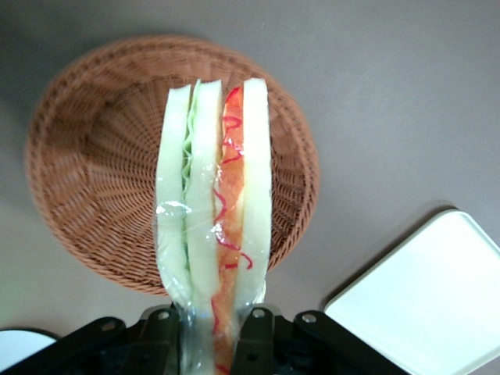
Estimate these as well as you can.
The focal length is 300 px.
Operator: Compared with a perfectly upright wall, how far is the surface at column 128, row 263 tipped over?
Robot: 33°
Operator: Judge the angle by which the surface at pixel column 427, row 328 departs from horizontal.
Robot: 0°
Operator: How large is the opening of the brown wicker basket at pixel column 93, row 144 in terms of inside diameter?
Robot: 10.4 inches
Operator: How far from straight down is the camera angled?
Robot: 26°
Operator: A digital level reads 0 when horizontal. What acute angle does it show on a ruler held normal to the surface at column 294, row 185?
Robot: 28°
